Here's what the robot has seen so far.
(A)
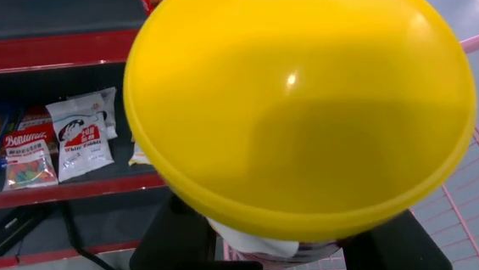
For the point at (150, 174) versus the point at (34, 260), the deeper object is the point at (34, 260).
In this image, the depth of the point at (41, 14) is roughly 15.3 inches.
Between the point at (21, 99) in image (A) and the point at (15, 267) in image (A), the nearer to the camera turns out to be the point at (21, 99) in image (A).
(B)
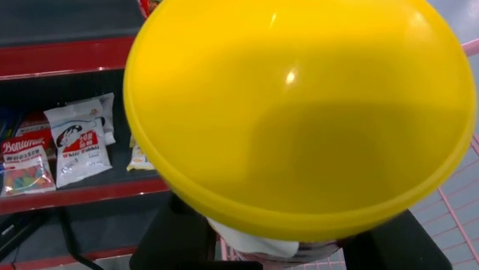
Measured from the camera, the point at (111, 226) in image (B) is 40.8 inches away.
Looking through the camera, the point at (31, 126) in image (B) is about 30.3 inches away.
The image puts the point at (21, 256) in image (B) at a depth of 39.6 inches.
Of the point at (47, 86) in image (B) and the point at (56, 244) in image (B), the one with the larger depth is the point at (56, 244) in image (B).
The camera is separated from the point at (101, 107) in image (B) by 30.4 inches.
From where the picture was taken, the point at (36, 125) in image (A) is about 29.5 inches away.
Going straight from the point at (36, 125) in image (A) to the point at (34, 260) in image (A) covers 23.1 inches.
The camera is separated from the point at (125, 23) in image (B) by 15.3 inches.
